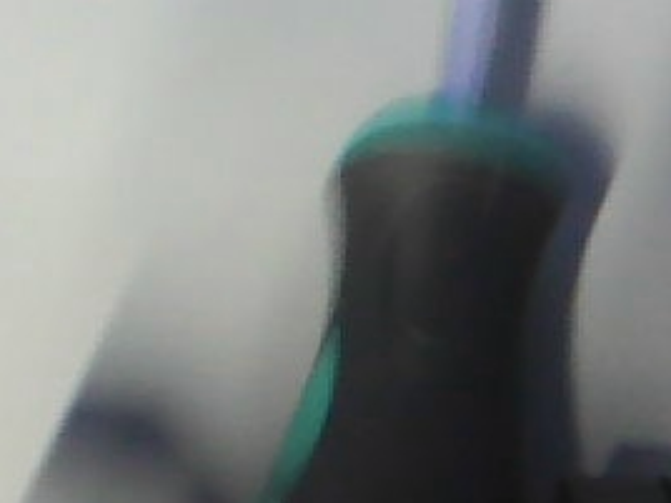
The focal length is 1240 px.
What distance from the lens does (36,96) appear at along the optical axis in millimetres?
173

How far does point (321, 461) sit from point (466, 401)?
1.6 cm

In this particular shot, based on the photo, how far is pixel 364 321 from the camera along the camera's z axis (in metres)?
0.129

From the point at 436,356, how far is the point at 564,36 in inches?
2.02

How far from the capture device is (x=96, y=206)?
0.163m

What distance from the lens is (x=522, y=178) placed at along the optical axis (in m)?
0.137

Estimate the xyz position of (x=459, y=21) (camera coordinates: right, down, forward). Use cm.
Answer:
(1.6, -3.0, 16.0)

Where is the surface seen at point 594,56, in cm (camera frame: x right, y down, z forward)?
(3.1, -2.4, 15.4)

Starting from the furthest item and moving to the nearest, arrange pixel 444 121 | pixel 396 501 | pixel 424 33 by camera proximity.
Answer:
pixel 424 33
pixel 444 121
pixel 396 501

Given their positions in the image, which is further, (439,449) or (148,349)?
(148,349)

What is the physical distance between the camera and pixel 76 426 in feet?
0.497

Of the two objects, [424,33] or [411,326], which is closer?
[411,326]

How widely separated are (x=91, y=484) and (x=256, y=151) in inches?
1.87

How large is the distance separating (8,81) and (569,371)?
0.090 metres

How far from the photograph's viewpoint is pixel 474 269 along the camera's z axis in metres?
0.130

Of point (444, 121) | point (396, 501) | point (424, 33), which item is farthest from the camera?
point (424, 33)

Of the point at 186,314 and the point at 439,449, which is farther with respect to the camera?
the point at 186,314

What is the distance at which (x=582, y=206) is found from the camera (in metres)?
0.146

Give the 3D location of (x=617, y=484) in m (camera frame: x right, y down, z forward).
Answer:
(0.023, 0.020, 0.106)

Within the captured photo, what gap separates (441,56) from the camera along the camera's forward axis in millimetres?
159

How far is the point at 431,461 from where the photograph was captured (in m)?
0.121
